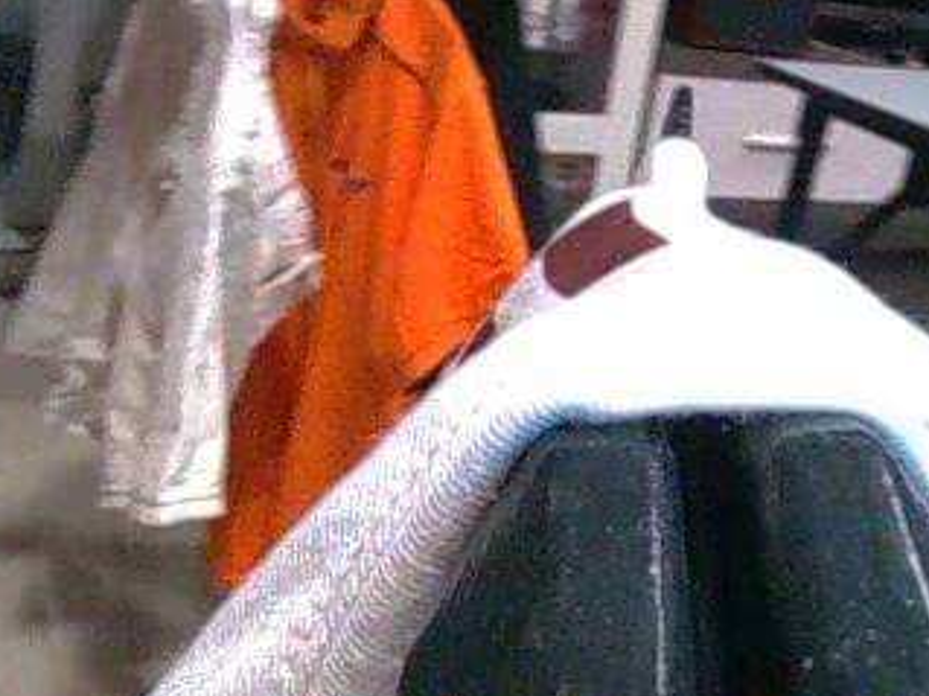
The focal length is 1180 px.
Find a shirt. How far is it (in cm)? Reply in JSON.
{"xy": [176, 257], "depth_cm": 82.9}
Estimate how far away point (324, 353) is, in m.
0.937
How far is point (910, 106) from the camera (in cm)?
113.4
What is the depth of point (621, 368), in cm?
8.2
